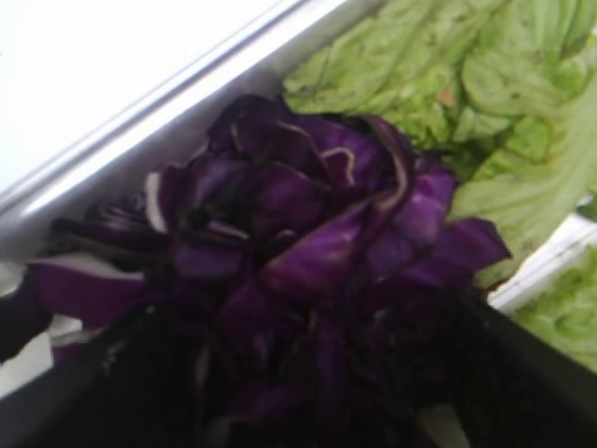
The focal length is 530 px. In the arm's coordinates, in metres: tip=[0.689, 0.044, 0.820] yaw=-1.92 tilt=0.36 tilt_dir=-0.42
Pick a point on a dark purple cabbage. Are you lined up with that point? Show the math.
Dark purple cabbage: at (306, 227)
Where the gripper would land: (311, 333)
Gap right in the image ≈ -0.002 m
Gap up in the image ≈ 0.025 m
Image right, in the arm's axes = (cos(yaw), sin(yaw)) = (cos(-1.92), sin(-1.92)) = (-0.342, -0.940)
Image up, in the arm's axes = (-sin(yaw), cos(yaw)) = (0.940, -0.342)
Move = gap right × image right + gap up × image up = -0.002 × (-0.342, -0.940) + 0.025 × (0.940, -0.342) = (0.024, -0.007) m
New position = tip + move = (0.689, 0.044) + (0.024, -0.007) = (0.713, 0.037) m
Distance to move = √(0.024² + (-0.007)²) = 0.025 m
Lined up (within 0.02 m)? 0.025 ≥ 0.02, so no
